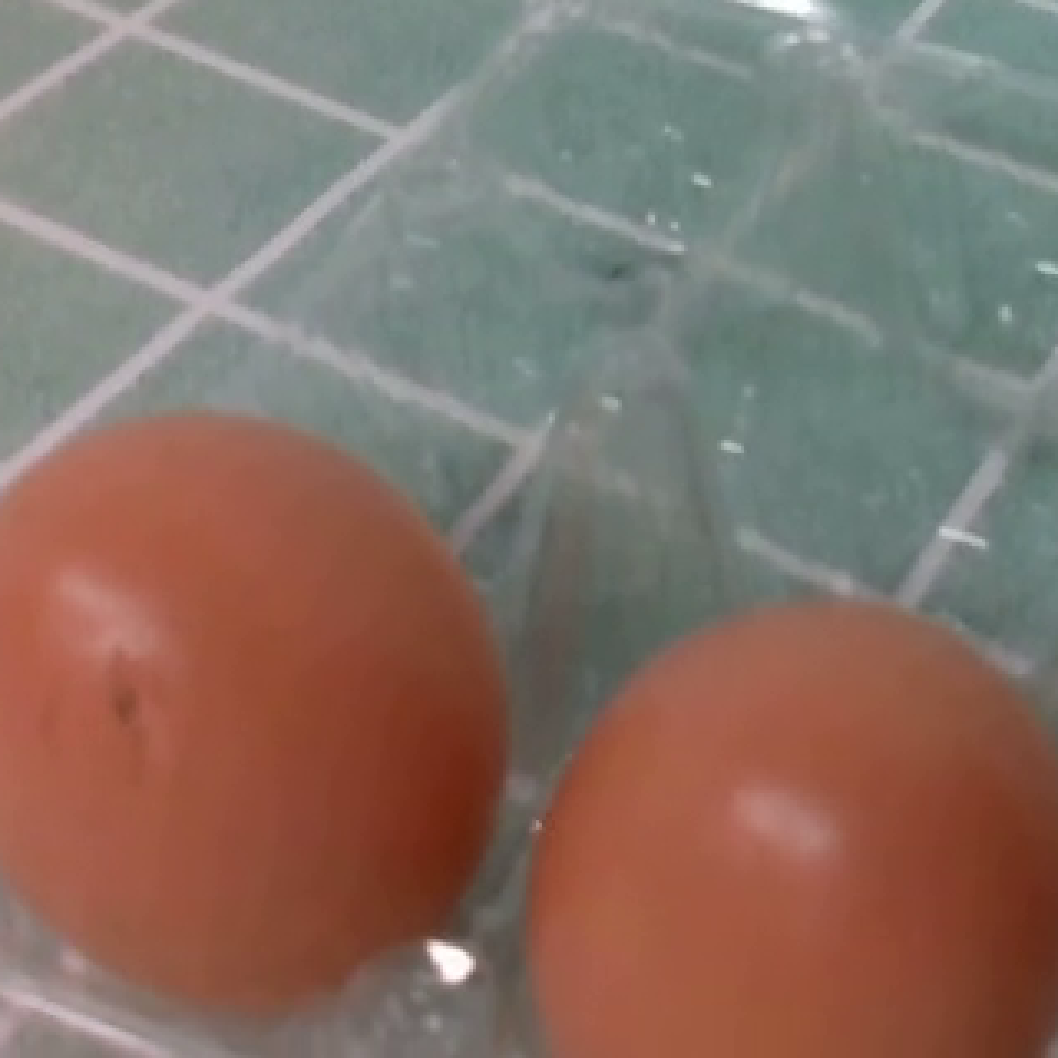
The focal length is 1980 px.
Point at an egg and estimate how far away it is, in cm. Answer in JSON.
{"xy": [223, 686], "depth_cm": 15.8}
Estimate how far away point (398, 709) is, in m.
0.166
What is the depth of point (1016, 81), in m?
0.298
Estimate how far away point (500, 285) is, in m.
0.258
